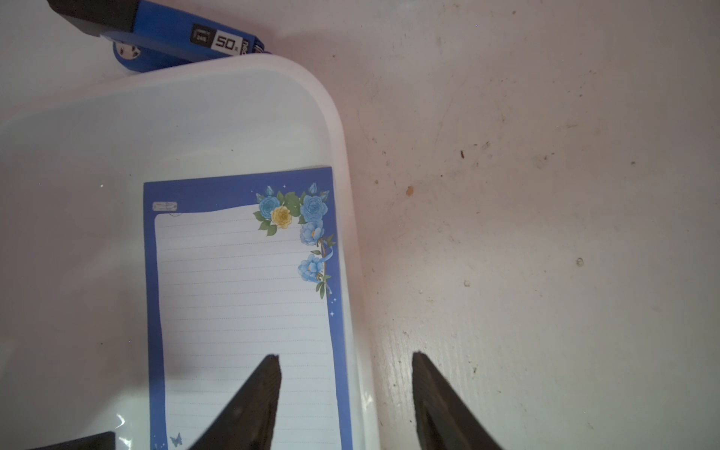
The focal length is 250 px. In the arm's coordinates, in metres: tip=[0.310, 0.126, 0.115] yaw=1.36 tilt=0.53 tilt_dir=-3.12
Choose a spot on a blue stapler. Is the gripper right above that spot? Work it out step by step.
Blue stapler: at (176, 35)
Where the gripper would land: (366, 301)
Error right in the picture ≈ -0.136 m
Error up in the picture ≈ 0.181 m
Picture right, in the arm's axes = (cos(yaw), sin(yaw)) = (cos(1.36), sin(1.36)) = (0.209, 0.978)
Picture up, in the arm's axes = (-sin(yaw), cos(yaw)) = (-0.978, 0.209)
Move = error right * picture right + error up * picture up = -0.136 * (0.209, 0.978) + 0.181 * (-0.978, 0.209) = (-0.205, -0.095) m
Goal = tip + move = (0.310, 0.126) + (-0.205, -0.095) = (0.105, 0.031) m
Distance to move = sqrt((-0.205)^2 + (-0.095)^2) = 0.226 m
Lined up (within 0.02 m)? 0.226 >= 0.02, so no
